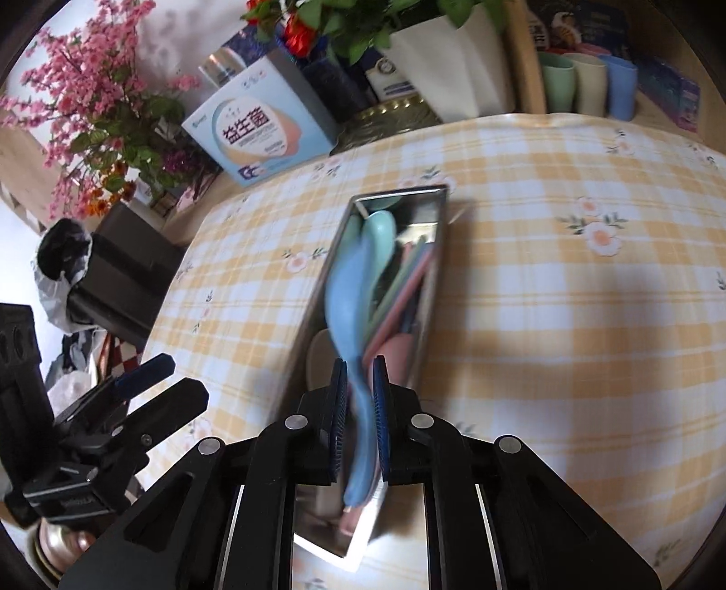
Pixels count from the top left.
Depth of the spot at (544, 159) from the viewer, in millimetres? I'd say 227 mm.
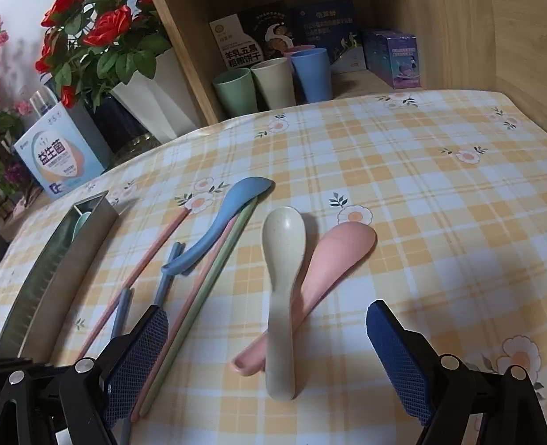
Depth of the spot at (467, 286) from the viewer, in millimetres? I'd say 152 mm.
